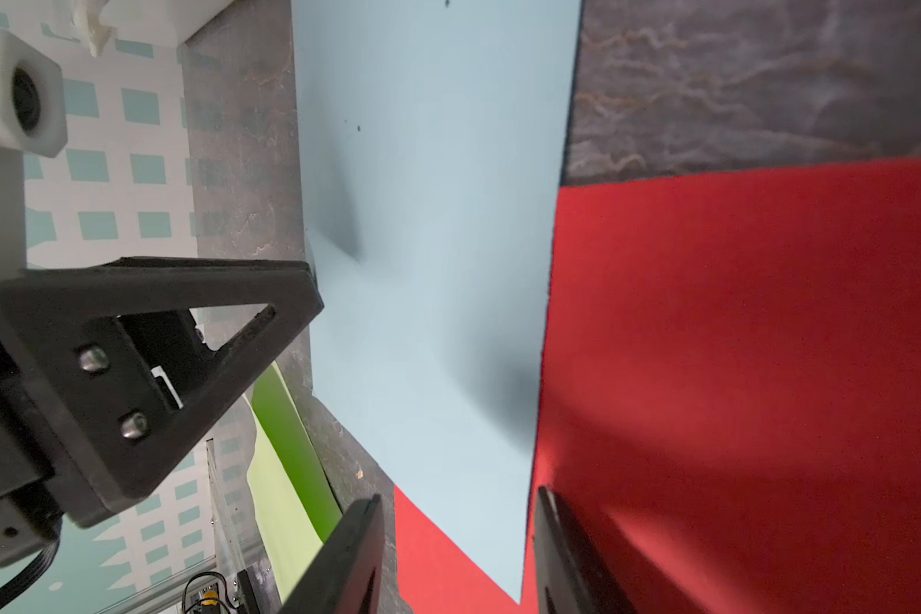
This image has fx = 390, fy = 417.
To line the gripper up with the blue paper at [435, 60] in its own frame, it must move 9.7 cm up.
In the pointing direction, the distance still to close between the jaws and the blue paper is 6.2 cm.
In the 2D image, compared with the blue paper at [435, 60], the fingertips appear lower.
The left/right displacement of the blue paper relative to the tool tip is 0.6 cm to the left.
